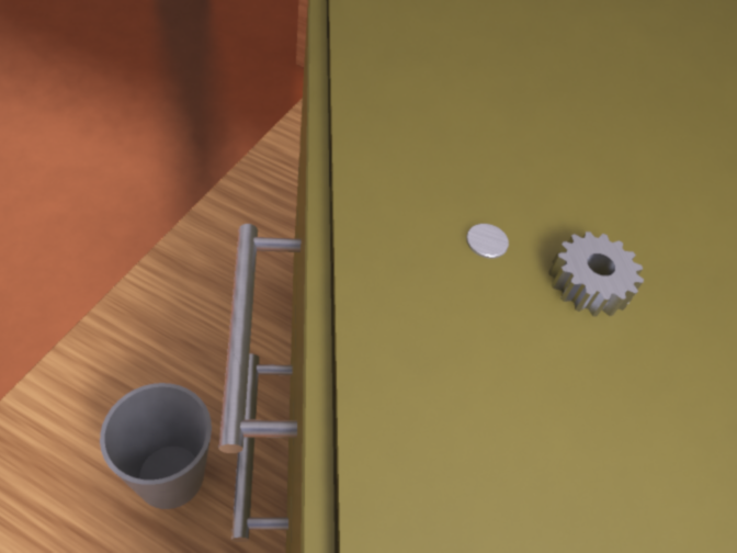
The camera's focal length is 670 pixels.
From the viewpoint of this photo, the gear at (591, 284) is 10.8 in away.
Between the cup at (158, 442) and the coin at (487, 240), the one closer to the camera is the coin.
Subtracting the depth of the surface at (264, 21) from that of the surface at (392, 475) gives -69.6 in.
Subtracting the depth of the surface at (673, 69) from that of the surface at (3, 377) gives 32.7 in.
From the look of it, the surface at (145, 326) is 23.3 in from the camera.
